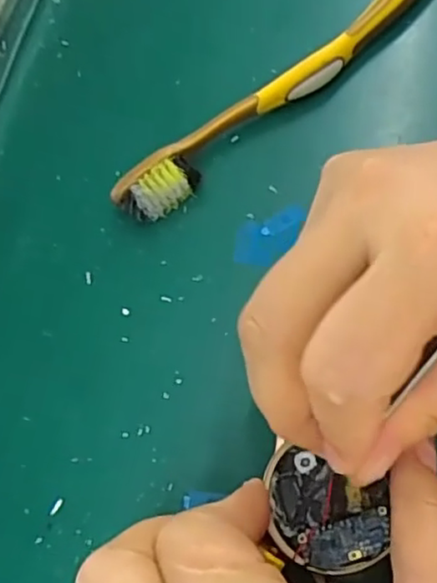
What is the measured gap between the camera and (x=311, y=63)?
248mm

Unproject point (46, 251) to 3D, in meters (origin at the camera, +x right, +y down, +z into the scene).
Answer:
(-0.062, -0.014, 0.250)

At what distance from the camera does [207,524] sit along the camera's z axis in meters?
0.16

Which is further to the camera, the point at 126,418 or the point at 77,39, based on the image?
the point at 77,39

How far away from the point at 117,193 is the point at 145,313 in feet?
0.14

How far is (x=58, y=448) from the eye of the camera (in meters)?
0.22

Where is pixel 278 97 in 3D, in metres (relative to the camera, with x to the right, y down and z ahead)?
(0.023, -0.073, 0.250)

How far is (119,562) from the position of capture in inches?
6.27

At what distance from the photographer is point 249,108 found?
24.9 centimetres

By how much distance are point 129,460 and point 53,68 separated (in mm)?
163

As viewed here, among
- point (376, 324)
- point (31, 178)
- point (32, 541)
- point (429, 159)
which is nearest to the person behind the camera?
point (376, 324)

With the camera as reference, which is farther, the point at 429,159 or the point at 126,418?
the point at 126,418

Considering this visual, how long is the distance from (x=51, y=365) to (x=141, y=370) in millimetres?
32

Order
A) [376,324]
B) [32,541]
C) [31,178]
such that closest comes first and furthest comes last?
[376,324] < [32,541] < [31,178]

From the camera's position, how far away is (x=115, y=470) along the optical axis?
21.6 cm

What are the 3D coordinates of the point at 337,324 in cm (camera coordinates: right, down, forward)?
(2.7, 0.8, 14.3)

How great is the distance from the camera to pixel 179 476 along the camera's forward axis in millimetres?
211

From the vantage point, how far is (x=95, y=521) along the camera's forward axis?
21.1cm

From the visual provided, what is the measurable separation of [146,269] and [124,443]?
6.2 centimetres

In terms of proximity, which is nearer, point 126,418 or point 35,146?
point 126,418

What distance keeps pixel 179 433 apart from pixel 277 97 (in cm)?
12.9

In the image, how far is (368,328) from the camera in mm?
140

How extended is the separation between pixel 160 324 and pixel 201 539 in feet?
0.30
